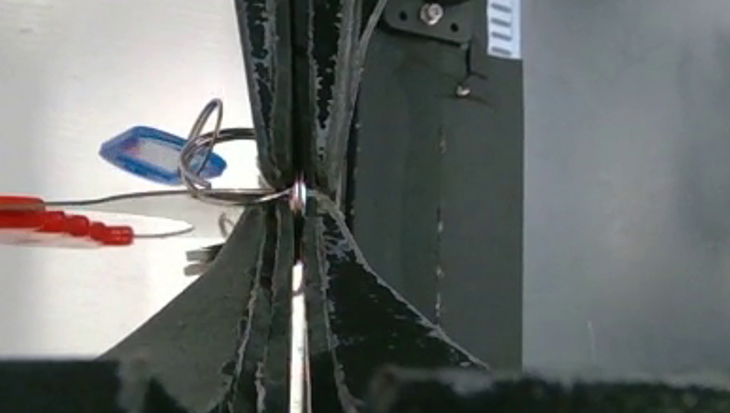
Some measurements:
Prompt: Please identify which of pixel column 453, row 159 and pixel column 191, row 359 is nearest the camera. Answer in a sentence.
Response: That's pixel column 191, row 359.

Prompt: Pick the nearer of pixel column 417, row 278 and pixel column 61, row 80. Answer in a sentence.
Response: It looks like pixel column 61, row 80 is nearer.

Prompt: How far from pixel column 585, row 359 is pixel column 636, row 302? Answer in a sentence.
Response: They're about 64 mm apart.

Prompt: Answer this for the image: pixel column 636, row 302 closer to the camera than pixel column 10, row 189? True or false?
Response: false

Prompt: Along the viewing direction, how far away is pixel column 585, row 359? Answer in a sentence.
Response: It's 578 mm away.

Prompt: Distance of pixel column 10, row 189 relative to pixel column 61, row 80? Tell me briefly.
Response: Close to 63 mm.

